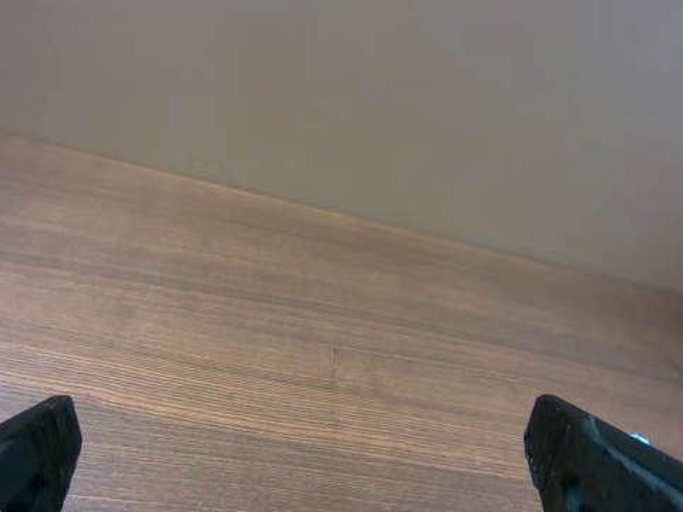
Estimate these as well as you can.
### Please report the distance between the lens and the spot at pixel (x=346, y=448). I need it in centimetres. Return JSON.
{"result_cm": 30.6}

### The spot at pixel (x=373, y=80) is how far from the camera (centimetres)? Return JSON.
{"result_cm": 55.6}

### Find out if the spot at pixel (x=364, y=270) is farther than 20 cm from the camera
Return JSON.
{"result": true}

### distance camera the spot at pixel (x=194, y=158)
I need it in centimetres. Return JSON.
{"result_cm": 58.4}

